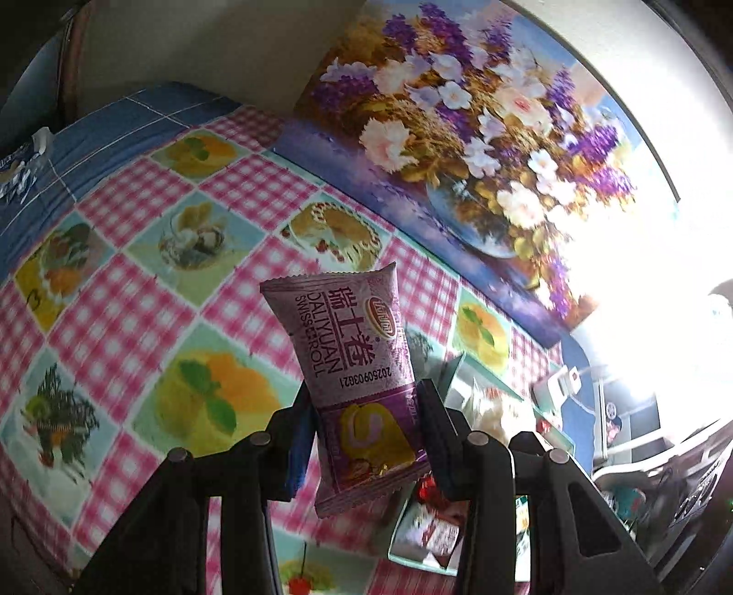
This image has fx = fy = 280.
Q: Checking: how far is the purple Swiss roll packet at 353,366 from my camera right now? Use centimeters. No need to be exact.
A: 9 centimeters
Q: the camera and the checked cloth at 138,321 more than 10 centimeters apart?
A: Yes
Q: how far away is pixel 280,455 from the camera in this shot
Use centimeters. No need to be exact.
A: 7 centimeters
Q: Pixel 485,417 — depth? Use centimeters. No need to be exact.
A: 25 centimeters
